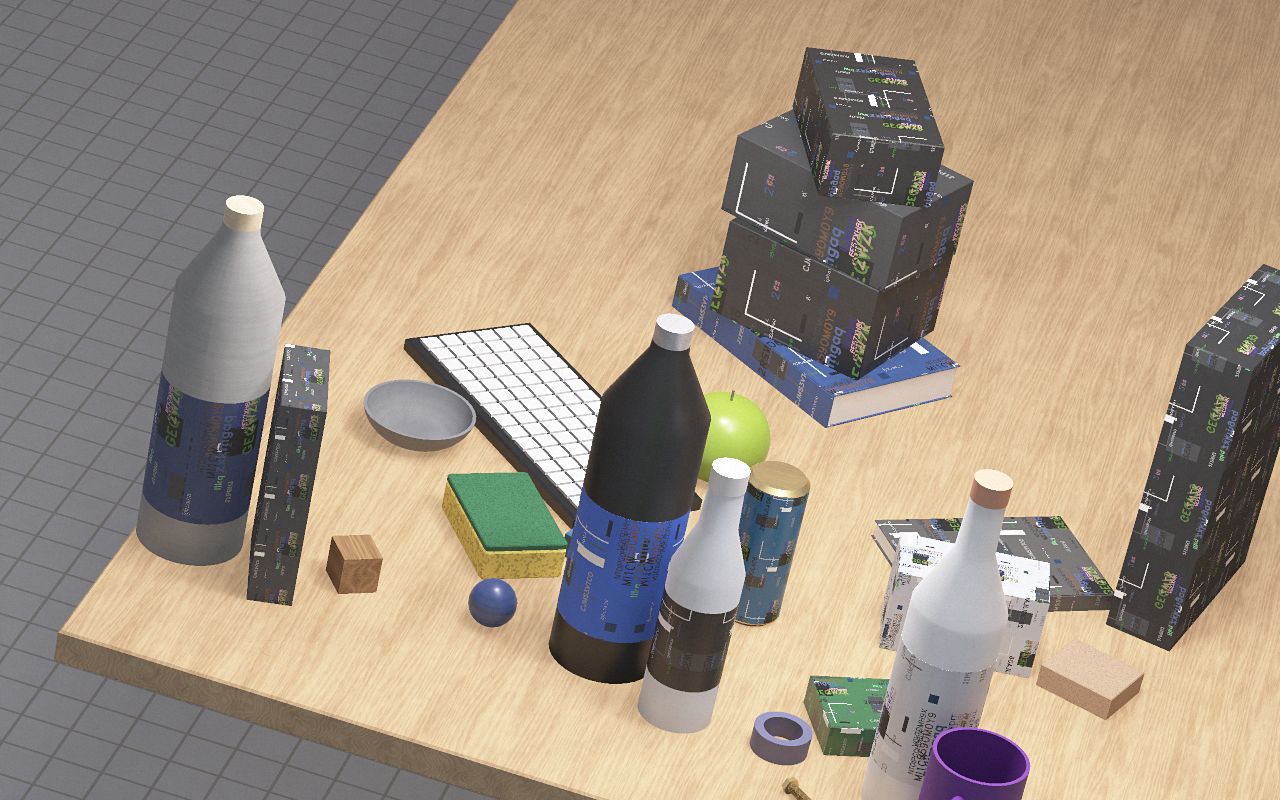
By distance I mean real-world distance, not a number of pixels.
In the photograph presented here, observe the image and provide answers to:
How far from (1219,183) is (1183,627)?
900 mm

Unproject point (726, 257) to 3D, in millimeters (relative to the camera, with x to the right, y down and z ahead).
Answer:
(78, -129, 4179)

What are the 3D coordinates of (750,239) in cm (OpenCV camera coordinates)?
(9.9, -14.4, 415.8)

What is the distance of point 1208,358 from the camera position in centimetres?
379.1

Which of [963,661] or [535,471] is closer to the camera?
[963,661]

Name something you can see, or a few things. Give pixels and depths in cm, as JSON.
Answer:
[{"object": "block", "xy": [354, 564], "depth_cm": 373.7}, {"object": "keyboard", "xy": [522, 403], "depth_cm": 403.4}]

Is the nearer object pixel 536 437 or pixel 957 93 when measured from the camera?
pixel 536 437

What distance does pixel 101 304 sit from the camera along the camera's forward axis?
529.1cm

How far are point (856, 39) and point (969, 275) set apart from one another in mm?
494

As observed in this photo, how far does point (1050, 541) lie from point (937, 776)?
538 mm

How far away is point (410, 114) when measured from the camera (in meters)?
5.85

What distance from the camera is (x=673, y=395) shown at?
359.5cm

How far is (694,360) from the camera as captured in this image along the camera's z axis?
419.2 centimetres

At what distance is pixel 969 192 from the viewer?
4.15 m

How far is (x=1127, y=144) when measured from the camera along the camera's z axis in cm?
475.5

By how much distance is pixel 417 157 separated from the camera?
4.43 m

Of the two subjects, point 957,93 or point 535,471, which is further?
point 957,93

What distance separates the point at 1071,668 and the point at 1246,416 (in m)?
0.25
